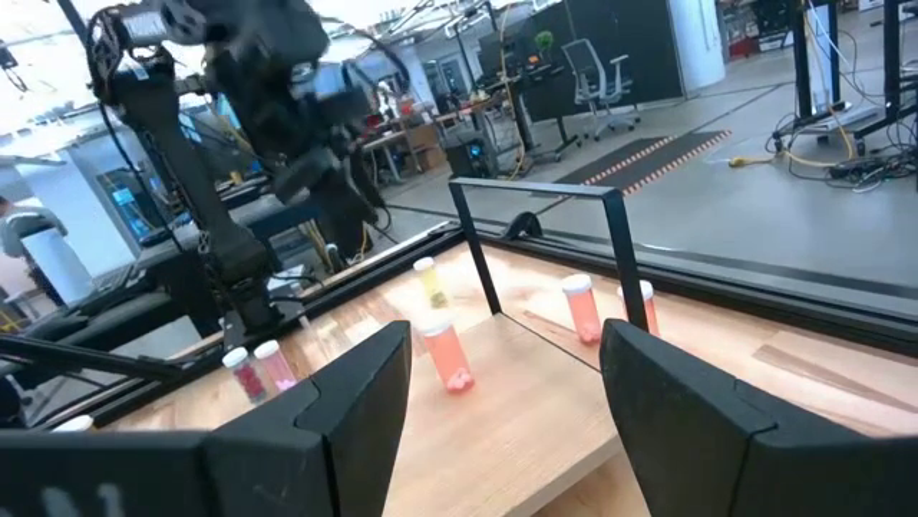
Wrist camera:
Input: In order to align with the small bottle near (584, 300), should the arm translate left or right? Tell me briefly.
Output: From what I can see, right.
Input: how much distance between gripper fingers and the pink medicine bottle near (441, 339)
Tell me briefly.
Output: Close to 9.9 inches.
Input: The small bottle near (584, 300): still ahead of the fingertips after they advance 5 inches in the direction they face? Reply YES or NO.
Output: YES
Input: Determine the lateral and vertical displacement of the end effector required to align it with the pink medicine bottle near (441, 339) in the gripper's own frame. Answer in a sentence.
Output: You'd move 1.1 inches to the left and 4.9 inches down.
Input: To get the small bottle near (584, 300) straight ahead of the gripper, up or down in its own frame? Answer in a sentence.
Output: To aim directly at the small bottle near (584, 300), the end effector must shift, in its own frame, down.
